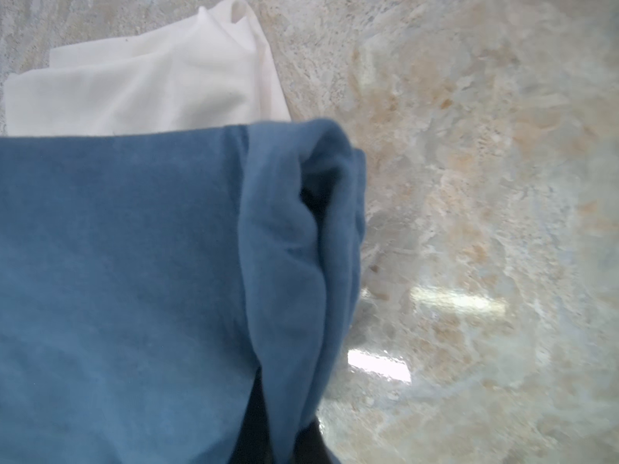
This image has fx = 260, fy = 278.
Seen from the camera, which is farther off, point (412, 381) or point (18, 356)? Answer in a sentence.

The farther one is point (412, 381).

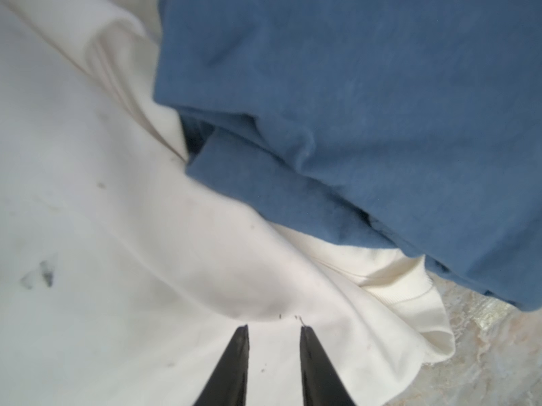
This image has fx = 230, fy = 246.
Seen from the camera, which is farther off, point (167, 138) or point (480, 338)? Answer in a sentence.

The farther one is point (480, 338).

